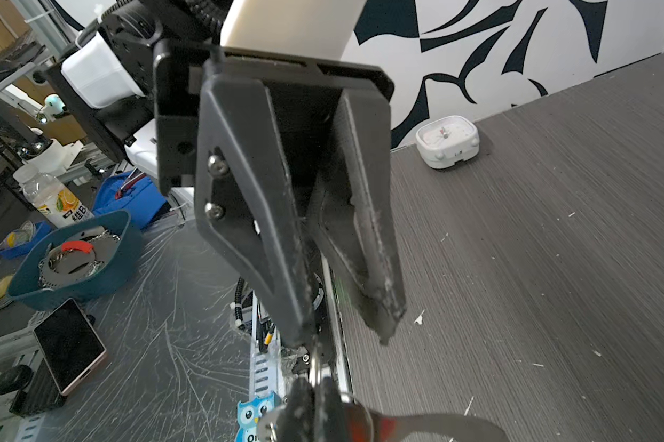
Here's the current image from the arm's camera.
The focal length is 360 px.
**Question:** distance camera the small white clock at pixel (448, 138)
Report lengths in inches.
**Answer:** 23.6 in

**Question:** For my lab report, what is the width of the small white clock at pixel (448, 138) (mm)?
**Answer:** 97 mm

